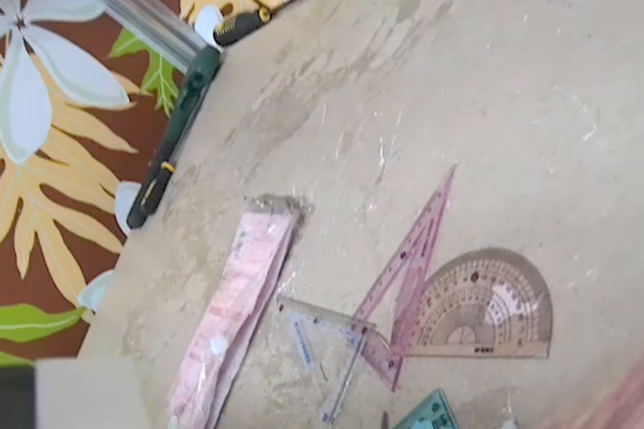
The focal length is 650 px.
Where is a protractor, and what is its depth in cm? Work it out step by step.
Position in the image: (483, 315)
Edges: (481, 249), (481, 357)
Size in pixels = 357 - 249 = 108 px
True size ~ 5.6 cm
Distance = focal length * true size / size in pixels = 650 * 5.6 / 108 = 33.7 cm
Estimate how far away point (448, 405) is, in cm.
31.7
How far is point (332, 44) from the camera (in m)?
0.578
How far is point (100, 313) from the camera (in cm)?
72.9
